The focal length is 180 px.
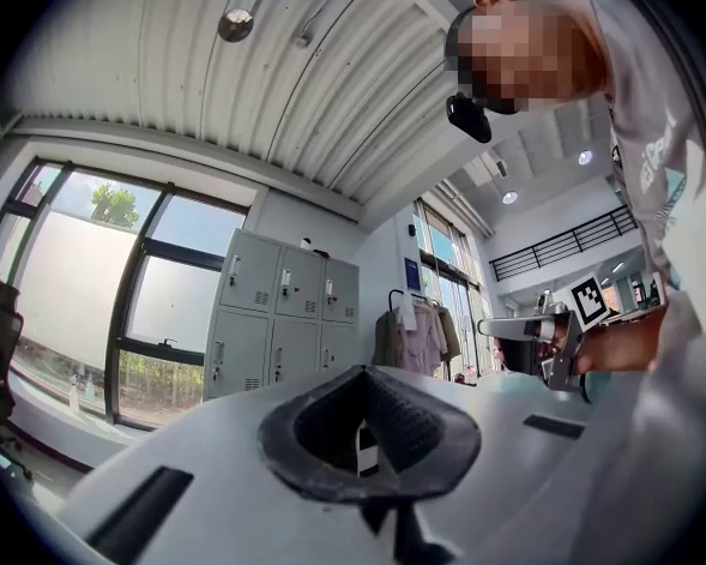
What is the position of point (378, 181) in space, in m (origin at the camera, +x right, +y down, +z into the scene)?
(0.270, -1.116, 1.834)

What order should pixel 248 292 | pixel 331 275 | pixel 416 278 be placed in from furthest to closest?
pixel 416 278, pixel 331 275, pixel 248 292

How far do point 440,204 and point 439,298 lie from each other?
266.7 cm

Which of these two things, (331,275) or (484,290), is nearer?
(331,275)

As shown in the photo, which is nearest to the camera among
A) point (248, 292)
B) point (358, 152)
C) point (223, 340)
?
point (223, 340)

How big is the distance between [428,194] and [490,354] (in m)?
4.448

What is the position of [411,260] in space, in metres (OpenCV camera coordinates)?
(0.854, -0.317, 2.540)

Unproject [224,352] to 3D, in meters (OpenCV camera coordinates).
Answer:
(-0.617, 0.331, 0.739)

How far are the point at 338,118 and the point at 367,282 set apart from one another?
159.2 cm

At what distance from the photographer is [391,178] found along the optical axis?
1773 mm

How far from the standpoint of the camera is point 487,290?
4.306m

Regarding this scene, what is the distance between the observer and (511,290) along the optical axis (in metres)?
4.539

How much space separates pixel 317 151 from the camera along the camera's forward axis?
149.8 centimetres

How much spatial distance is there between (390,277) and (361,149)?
4.740 ft

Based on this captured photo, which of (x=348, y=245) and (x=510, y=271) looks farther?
(x=510, y=271)

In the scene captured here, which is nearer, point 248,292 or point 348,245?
point 248,292

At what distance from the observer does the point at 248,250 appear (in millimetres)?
944

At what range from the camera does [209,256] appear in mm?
1401

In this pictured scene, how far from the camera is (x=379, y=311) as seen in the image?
6.303 feet

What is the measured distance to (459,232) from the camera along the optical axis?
16.750 feet

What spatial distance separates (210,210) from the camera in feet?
5.079

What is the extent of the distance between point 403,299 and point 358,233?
0.943 metres

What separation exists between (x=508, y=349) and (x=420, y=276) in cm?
249.9
